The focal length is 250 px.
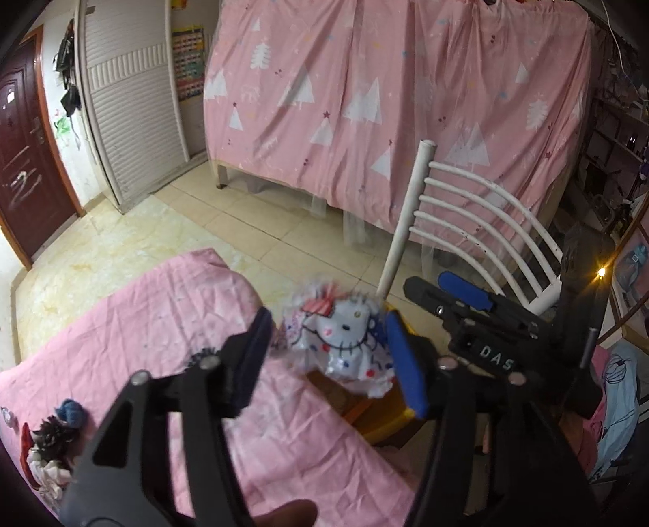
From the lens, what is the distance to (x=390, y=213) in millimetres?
1138

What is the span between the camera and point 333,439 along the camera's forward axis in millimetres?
169

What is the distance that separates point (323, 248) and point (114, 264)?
136.8cm

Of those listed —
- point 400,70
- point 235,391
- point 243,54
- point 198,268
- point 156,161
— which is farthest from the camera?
point 156,161

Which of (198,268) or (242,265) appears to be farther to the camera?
(242,265)

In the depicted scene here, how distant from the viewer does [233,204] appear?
1.610 meters

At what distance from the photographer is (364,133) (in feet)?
3.393

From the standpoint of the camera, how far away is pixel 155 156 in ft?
5.186

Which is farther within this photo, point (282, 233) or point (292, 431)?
point (282, 233)

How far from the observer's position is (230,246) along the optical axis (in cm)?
134.9

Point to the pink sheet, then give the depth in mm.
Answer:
(170, 324), 229 mm

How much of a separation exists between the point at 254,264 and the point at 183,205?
2.809 ft

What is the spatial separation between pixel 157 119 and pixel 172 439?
7.063ft

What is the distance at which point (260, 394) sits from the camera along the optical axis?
0.631 feet

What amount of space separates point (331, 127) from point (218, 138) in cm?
82.0

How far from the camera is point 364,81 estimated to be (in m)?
0.914

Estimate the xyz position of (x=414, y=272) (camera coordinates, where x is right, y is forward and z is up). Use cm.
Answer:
(45.9, 127.5, -8.5)

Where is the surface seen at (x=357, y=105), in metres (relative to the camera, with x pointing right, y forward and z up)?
(0.132, 0.990, 0.692)
